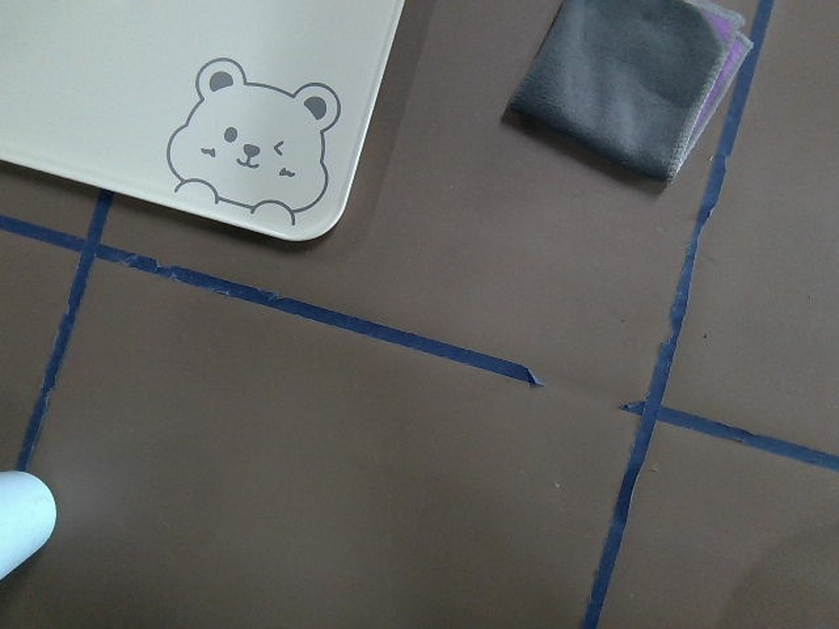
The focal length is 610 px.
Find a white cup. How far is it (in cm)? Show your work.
Location: (28, 503)
Opposite edges: (28, 473), (28, 557)
Apparent size = 557 - 473 = 84 px
Actual size ≈ 5.3 cm
Distance = focal length * actual size / apparent size = 610 * 5.3 / 84 = 38.5 cm
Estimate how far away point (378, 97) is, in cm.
41.6
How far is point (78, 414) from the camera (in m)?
0.41
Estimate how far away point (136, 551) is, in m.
0.41
